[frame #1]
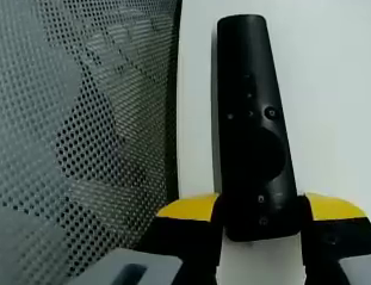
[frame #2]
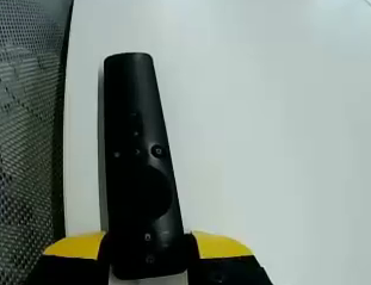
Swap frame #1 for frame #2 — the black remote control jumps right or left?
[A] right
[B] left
B
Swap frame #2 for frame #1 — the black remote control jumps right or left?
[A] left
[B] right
B
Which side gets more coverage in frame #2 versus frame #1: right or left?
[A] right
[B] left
A
